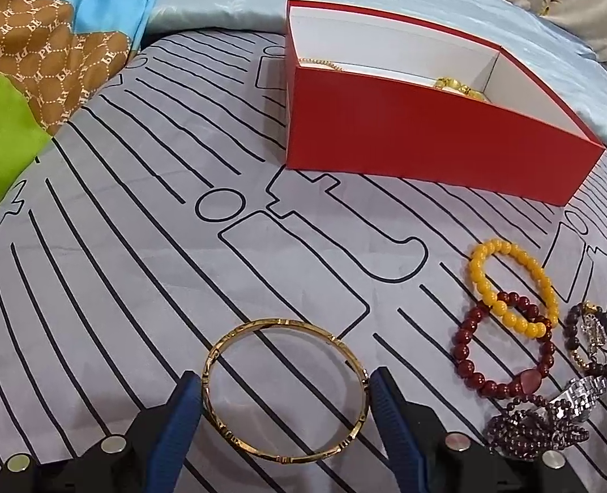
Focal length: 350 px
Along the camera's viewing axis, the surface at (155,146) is 20.2cm out.
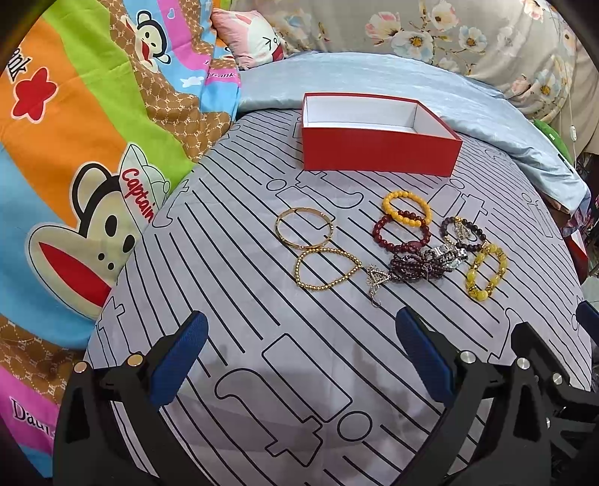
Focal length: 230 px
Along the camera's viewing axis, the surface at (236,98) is 45.0cm out.
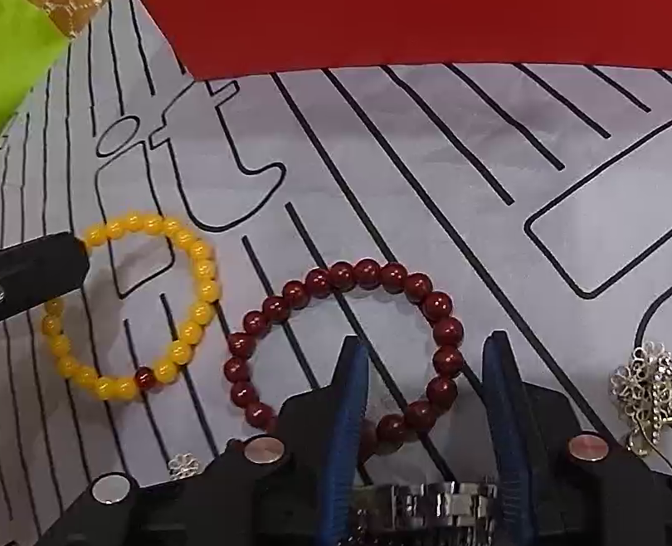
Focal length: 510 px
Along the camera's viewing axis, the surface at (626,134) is 13.3cm out.
